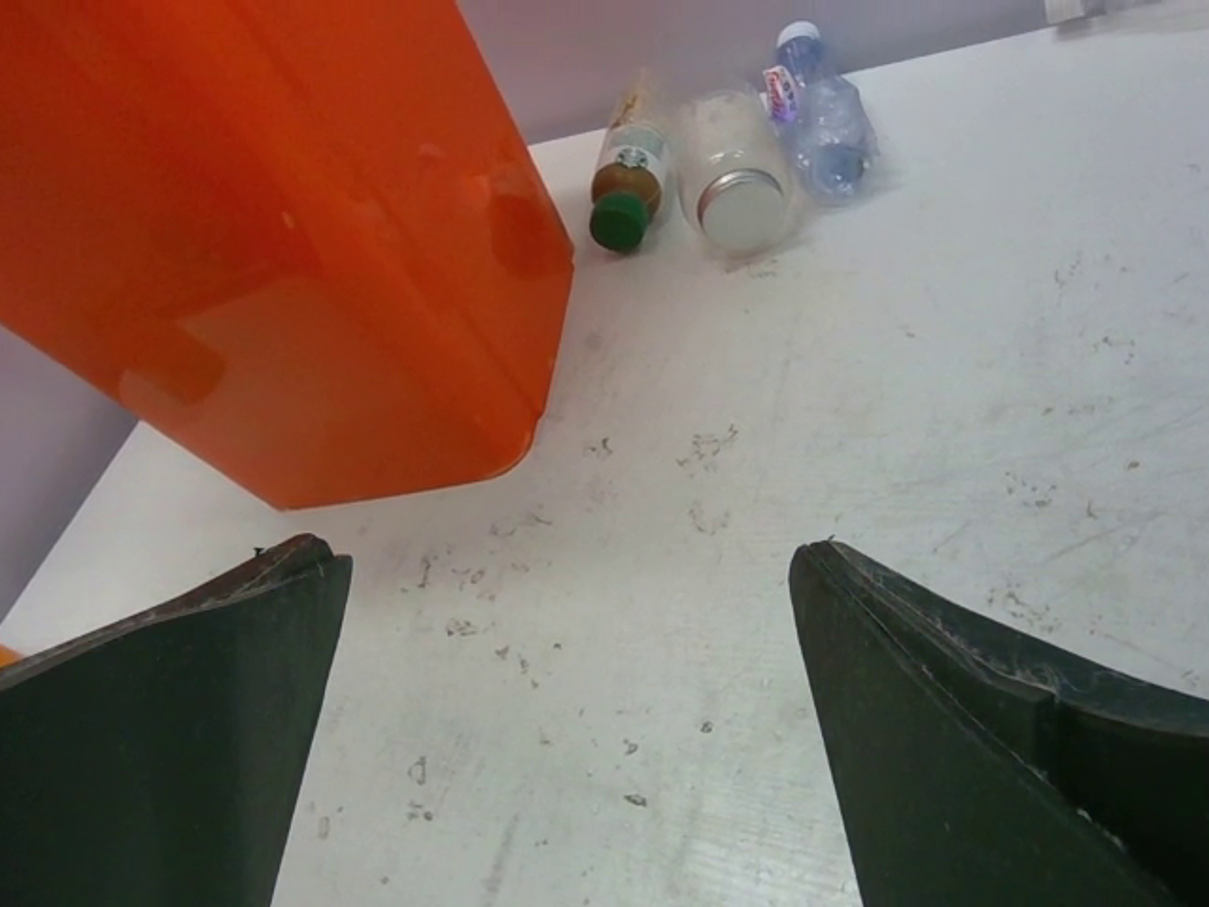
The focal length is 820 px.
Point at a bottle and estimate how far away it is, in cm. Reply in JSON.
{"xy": [813, 99], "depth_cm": 56.1}
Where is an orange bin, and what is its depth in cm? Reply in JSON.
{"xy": [218, 184], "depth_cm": 34.7}
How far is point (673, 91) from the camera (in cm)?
66.1
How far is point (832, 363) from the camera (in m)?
0.461
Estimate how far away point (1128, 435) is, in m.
0.364
